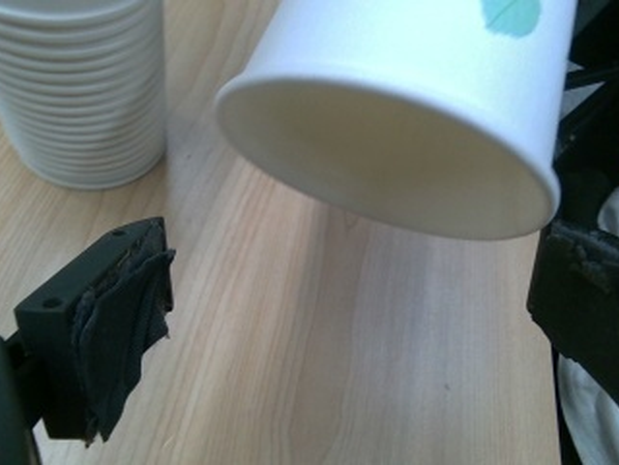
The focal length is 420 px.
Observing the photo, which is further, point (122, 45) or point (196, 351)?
point (196, 351)

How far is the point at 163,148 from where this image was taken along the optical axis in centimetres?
22.0

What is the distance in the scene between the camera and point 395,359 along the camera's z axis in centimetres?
20.6

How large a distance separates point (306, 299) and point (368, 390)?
0.051m

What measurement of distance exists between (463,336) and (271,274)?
0.106m

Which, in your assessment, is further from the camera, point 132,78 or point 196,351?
point 196,351

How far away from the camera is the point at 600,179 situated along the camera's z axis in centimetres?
34.0

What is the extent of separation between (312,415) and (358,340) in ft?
0.138

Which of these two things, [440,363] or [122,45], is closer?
[122,45]

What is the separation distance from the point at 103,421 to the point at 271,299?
0.432ft

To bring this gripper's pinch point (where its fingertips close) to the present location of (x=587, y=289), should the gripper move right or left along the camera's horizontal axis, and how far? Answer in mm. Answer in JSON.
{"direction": "right", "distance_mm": 46}

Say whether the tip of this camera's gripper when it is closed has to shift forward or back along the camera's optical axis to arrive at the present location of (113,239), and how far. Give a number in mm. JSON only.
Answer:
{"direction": "back", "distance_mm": 29}

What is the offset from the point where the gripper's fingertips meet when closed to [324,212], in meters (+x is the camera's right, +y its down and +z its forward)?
(-0.001, -0.019, 0.120)

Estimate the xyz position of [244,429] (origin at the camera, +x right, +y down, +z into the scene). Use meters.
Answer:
(-0.027, 0.082, 0.174)

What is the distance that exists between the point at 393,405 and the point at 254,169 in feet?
0.462

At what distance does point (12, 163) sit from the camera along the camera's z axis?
200 mm

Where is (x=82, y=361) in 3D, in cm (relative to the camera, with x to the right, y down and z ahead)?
(-3.6, 2.0, 6.5)

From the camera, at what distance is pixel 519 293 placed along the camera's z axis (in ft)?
0.804

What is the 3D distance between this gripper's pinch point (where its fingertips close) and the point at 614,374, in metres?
0.062

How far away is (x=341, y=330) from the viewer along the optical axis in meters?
0.205

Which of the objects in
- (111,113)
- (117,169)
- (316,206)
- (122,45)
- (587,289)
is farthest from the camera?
(316,206)

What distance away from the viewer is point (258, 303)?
0.201m

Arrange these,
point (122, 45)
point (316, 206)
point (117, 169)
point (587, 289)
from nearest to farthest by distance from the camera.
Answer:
point (587, 289) → point (122, 45) → point (117, 169) → point (316, 206)

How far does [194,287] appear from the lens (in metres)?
0.196

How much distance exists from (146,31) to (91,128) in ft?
0.150

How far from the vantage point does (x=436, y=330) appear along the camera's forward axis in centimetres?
21.9

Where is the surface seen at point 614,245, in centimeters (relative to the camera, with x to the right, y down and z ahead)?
(5.8, 0.2, 8.0)
